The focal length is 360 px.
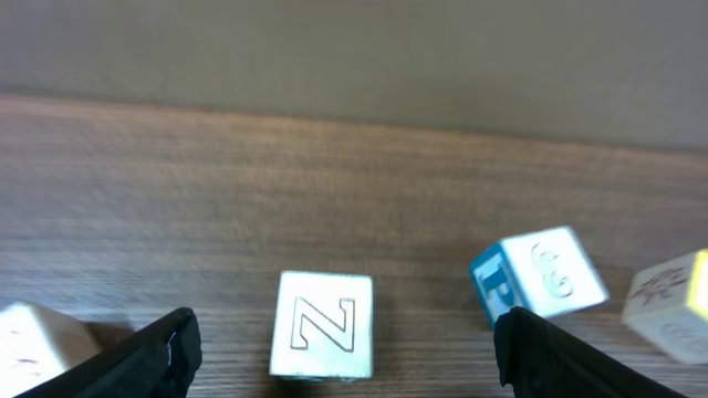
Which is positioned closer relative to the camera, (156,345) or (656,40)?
(156,345)

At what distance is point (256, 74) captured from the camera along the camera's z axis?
16.8 cm

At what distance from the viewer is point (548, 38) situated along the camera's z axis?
6.05 inches

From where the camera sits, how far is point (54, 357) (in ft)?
0.311

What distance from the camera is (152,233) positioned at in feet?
0.479

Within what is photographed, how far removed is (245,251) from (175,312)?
61 mm

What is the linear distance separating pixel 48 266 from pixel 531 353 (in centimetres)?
16.6

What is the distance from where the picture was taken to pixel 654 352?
149 mm

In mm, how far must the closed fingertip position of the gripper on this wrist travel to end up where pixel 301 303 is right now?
22

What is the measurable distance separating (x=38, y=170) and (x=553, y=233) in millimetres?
213

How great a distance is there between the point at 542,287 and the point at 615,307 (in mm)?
62

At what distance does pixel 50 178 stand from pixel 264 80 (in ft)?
0.333

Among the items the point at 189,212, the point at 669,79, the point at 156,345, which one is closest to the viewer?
the point at 156,345

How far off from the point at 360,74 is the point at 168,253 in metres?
0.115

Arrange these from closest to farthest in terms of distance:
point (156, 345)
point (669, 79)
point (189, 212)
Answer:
point (156, 345), point (189, 212), point (669, 79)

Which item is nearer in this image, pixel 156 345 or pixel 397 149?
pixel 156 345

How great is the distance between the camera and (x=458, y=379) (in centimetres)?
13.3

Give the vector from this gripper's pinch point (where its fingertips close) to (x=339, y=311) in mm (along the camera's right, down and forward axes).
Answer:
(-4, 1, 15)

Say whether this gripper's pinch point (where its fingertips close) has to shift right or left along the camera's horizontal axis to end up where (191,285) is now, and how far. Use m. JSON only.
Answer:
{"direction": "left", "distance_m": 0.062}

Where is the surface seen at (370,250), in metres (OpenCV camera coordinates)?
(0.007, 0.022, 0.155)

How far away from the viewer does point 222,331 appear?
0.131 metres

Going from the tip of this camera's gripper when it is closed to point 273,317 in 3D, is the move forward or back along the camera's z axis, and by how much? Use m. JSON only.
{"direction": "forward", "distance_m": 0.041}

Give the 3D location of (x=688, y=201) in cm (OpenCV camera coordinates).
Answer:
(18.2, 0.1, 19.3)

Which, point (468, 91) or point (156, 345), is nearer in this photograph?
point (156, 345)

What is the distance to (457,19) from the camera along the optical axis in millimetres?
146

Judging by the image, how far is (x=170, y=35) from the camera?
150 mm

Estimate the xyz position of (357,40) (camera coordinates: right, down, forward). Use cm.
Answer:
(0.1, -6.8, 15.4)
